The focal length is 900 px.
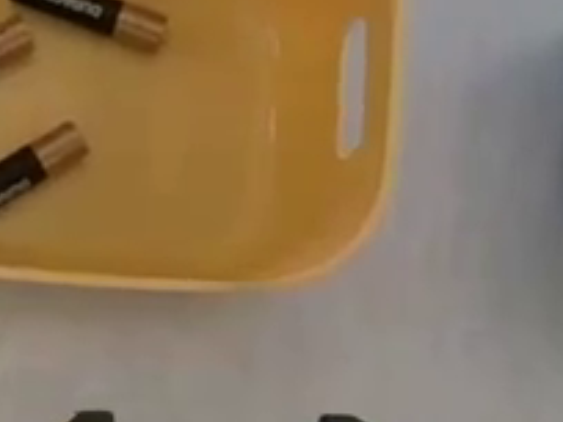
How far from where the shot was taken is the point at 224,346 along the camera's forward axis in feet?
0.79

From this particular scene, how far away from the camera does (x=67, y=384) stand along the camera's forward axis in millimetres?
226

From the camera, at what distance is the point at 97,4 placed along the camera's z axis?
0.24 metres

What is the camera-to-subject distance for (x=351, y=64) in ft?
0.73

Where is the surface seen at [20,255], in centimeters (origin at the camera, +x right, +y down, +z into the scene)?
(-6.8, 1.1, 22.5)

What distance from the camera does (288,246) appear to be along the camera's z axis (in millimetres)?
225

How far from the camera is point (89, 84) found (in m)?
0.24

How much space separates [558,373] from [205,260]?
0.11 meters

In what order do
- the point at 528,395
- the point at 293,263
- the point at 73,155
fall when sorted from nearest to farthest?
1. the point at 293,263
2. the point at 73,155
3. the point at 528,395

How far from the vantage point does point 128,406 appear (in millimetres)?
229

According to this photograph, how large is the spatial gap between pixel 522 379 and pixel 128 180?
4.85 inches

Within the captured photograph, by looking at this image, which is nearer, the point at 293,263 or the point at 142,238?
the point at 293,263

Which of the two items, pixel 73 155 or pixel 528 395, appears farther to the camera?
pixel 528 395

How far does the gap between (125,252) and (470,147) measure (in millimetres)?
106

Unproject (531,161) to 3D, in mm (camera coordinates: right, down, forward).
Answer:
(70, -13, 278)

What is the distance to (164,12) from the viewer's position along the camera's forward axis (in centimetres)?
25.2

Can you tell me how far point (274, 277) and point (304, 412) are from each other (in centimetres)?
6.2

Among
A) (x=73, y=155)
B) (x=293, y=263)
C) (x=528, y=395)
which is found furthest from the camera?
(x=528, y=395)

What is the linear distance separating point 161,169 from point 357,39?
61mm

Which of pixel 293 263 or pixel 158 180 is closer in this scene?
pixel 293 263

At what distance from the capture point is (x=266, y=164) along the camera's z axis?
0.819 ft

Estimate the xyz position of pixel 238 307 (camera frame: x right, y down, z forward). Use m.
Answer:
(-0.012, 0.026, 0.244)

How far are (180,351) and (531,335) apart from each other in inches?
3.94
